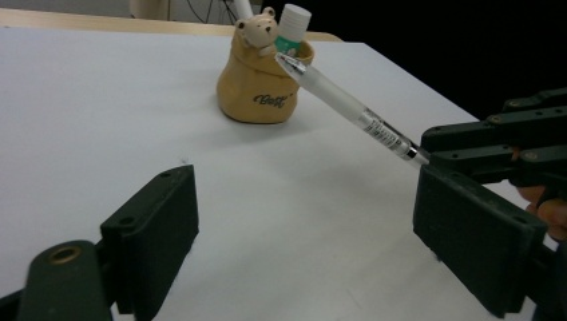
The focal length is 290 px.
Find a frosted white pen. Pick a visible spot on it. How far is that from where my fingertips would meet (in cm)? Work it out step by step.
Where the fingertips would meet: at (307, 180), depth ~ 11.4 cm
Frosted white pen: at (308, 76), depth ~ 14.8 cm
Ahead = object depth - fingertip depth = 14.8 - 11.4 = 3.4 cm
Right of the fingertips ~ 0.3 cm
Down from the fingertips ~ -5.0 cm
Total distance = sqrt(ahead**2 + right**2 + down**2) = sqrt(3.4**2 + 0.3**2 + (-5.0)**2) = 6.1 cm
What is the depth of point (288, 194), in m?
0.240
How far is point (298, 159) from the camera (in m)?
0.279
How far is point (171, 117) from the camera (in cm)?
26.9
